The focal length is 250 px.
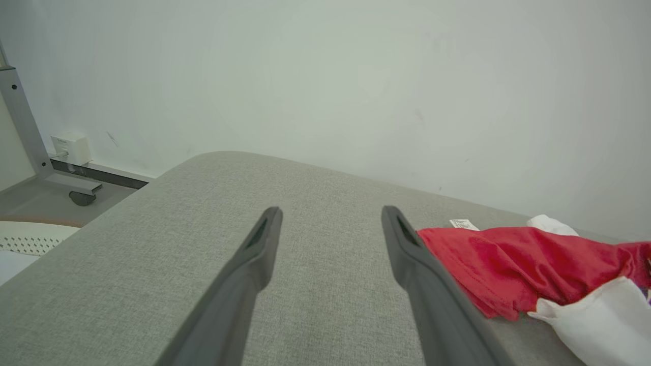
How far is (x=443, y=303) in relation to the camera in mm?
63

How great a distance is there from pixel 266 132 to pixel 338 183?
368 mm

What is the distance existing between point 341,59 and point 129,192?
31.25 inches

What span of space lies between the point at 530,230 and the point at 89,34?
3.340 ft

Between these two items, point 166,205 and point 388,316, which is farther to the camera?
point 166,205

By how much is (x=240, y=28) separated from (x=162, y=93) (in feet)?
0.938

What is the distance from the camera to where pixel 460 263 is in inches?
9.56

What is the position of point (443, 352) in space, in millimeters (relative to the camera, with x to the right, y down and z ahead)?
(27, 37, 57)

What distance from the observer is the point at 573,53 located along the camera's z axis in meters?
0.525

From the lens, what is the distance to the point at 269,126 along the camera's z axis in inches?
26.37

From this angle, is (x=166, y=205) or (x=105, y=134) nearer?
(x=166, y=205)

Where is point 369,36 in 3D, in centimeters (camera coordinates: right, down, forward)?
(9.9, -35.9, 55.4)

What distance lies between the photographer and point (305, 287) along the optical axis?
8.45 inches

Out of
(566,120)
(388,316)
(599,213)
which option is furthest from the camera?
(599,213)

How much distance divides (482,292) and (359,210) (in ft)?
0.527

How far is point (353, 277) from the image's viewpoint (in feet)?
0.757

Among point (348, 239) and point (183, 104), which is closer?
point (348, 239)

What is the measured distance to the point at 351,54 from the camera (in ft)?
1.880

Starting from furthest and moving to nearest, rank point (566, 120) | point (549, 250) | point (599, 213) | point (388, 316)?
point (599, 213) > point (566, 120) > point (549, 250) > point (388, 316)

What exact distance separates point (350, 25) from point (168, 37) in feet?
1.473

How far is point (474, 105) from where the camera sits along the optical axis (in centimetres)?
59.5

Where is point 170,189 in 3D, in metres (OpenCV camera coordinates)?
(-0.207, -0.007, 0.326)

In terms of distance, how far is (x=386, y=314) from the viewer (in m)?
0.204
